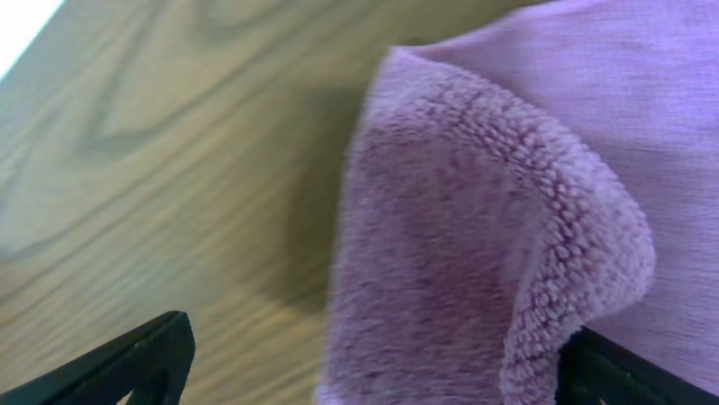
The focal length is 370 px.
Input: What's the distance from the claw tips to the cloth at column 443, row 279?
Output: 1.3 inches
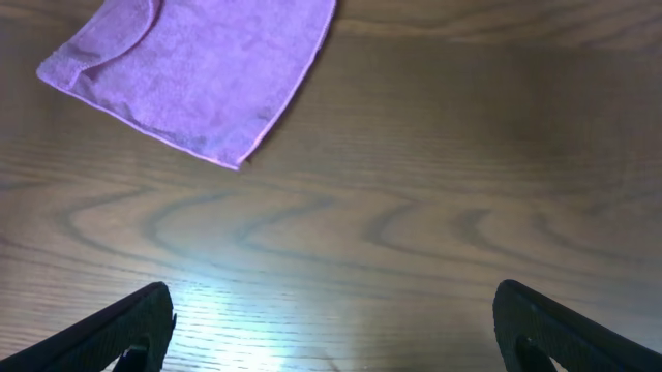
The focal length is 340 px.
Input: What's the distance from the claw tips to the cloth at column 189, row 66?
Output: 13.9 inches
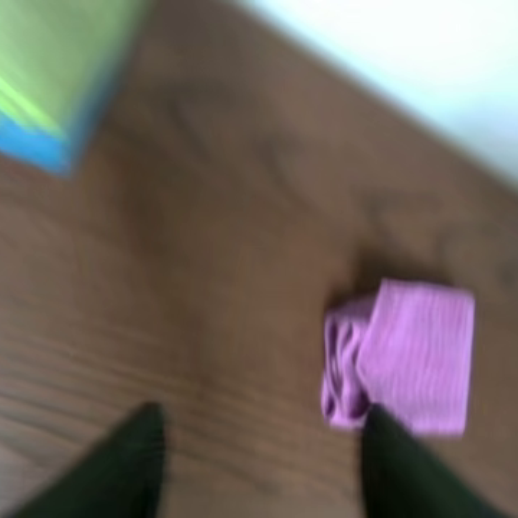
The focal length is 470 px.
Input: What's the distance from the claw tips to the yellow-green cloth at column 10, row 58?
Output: 8.0 inches
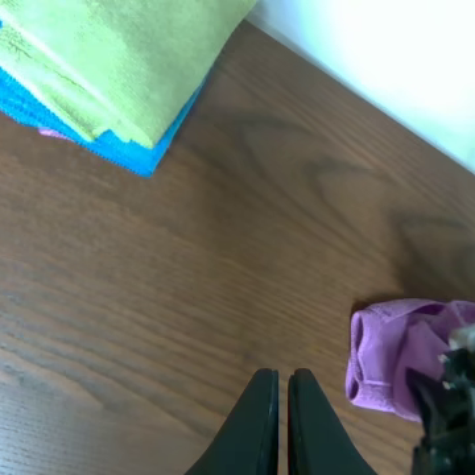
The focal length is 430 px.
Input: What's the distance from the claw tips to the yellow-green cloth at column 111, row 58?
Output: 9.3 inches
